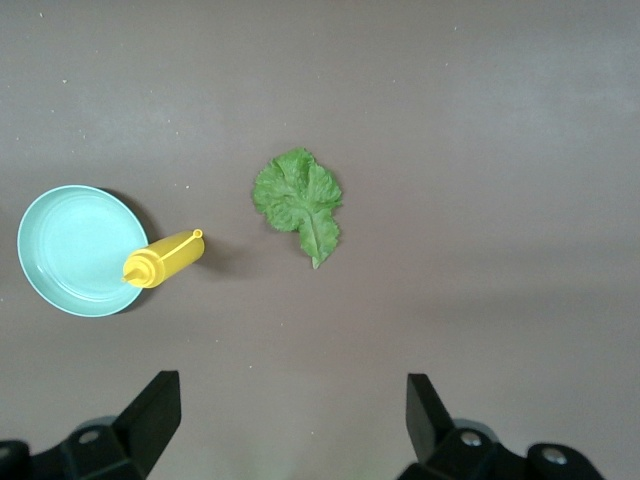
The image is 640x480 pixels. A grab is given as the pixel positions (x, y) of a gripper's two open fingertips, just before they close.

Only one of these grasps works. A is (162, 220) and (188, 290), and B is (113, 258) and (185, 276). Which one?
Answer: B

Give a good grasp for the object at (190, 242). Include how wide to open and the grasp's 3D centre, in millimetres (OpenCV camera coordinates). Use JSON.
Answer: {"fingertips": [[134, 239], [165, 290]], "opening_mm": 68, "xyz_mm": [-199, 28, 445]}

